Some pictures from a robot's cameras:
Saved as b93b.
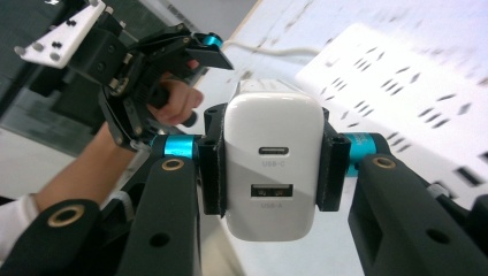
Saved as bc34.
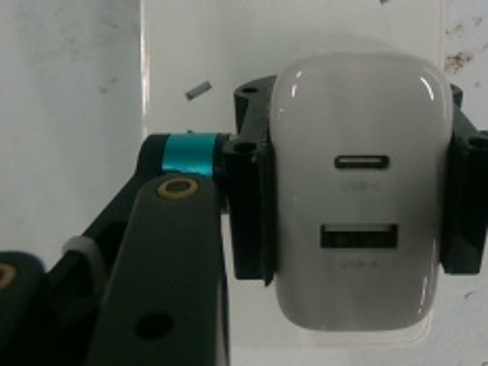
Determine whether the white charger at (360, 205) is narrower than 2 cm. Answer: nope
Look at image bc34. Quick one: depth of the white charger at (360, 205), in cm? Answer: 9.1 cm
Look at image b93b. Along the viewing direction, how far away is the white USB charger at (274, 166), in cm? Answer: 9.1 cm
